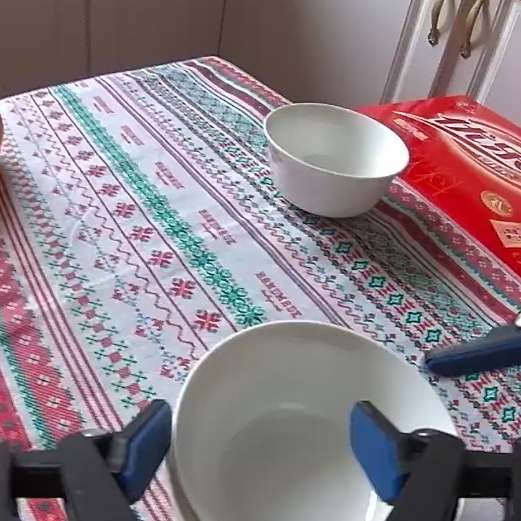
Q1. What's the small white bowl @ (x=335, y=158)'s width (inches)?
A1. 3.5 in

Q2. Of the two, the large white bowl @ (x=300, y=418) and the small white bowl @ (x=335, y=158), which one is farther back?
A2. the small white bowl

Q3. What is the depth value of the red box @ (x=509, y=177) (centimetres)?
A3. 48.4 cm

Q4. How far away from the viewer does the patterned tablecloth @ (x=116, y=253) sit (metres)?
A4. 0.298 m

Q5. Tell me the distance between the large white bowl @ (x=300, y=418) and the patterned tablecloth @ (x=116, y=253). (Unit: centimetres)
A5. 17.6 cm

